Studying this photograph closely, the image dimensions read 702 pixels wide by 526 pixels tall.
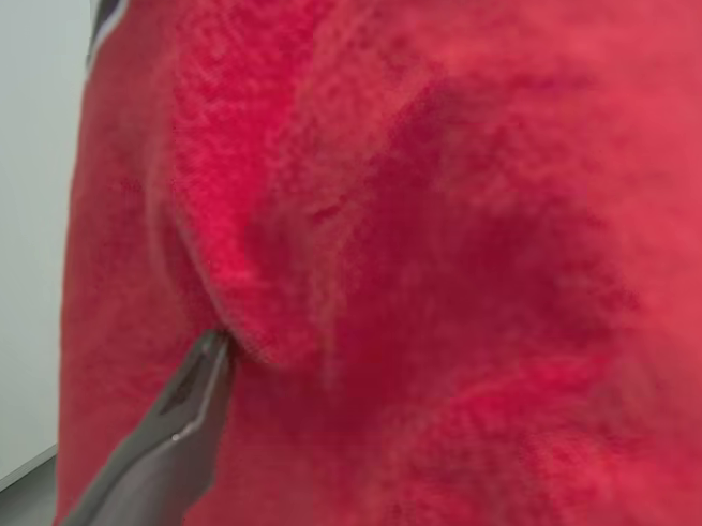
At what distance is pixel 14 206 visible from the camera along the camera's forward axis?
552mm

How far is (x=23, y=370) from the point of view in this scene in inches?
24.08

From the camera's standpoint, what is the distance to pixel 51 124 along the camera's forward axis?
0.569 meters

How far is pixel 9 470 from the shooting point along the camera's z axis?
2.053 ft

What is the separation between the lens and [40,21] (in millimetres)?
528
